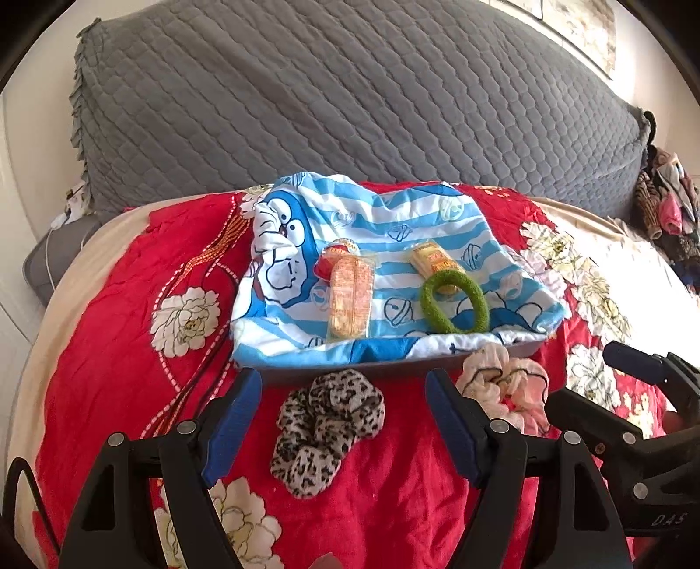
closer: the surface at (492, 384) or the surface at (512, 436)	surface at (512, 436)
depth of the surface at (239, 481) (cm)	16.9
nearest to cam (the surface at (244, 119)|the surface at (285, 360))	surface at (285, 360)
the surface at (168, 195) observed depth (cm)	49.3
